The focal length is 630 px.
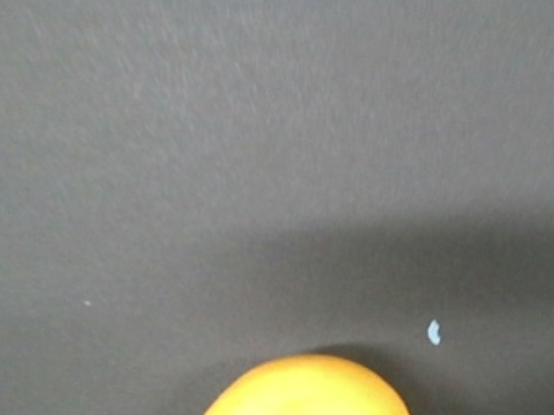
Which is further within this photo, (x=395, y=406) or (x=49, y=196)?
(x=49, y=196)

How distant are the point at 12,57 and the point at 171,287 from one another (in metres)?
0.075

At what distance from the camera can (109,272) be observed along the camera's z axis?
0.188 m

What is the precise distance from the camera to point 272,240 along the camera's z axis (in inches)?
7.14

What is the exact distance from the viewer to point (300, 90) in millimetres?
178

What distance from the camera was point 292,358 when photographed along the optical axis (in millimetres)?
172

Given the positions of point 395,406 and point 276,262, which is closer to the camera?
point 395,406

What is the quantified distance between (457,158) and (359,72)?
0.036 meters

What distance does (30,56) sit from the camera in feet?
0.615

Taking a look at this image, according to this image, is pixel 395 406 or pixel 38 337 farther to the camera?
pixel 38 337

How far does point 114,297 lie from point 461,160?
0.349ft

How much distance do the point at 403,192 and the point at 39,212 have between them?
0.336 feet

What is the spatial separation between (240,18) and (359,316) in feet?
0.288

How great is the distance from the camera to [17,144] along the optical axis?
190 mm

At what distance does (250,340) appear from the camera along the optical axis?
184 millimetres

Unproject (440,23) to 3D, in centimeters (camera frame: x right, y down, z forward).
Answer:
(4.4, -4.9, 17.1)

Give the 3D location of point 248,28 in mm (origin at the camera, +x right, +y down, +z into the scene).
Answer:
(-7, -48, 179)

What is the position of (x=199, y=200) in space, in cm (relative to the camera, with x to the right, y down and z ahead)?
(-2.1, -0.1, 18.3)

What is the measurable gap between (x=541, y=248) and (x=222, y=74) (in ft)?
0.332

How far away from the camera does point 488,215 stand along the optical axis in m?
0.172

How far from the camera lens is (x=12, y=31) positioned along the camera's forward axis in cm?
18.8
